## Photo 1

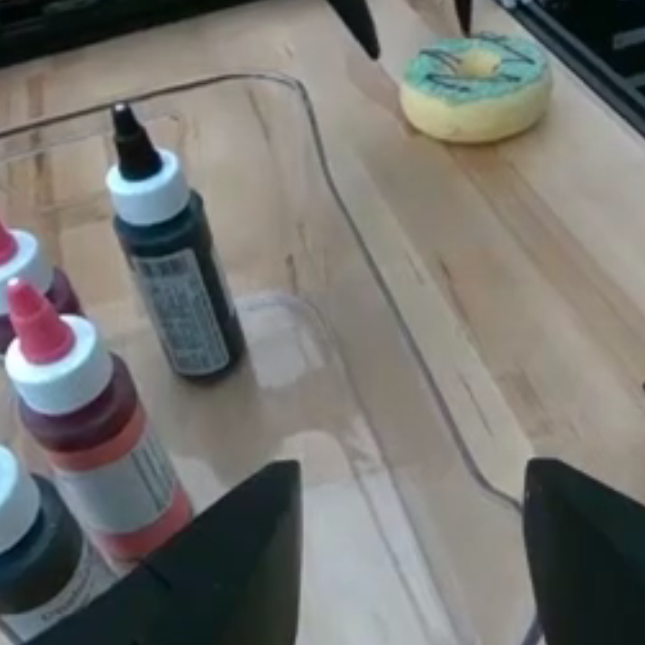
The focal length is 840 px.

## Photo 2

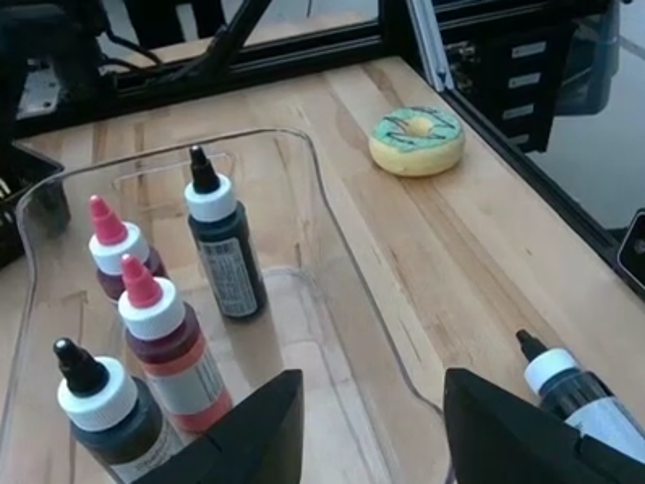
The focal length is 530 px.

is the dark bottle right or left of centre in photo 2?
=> right
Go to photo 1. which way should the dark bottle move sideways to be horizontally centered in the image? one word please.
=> right
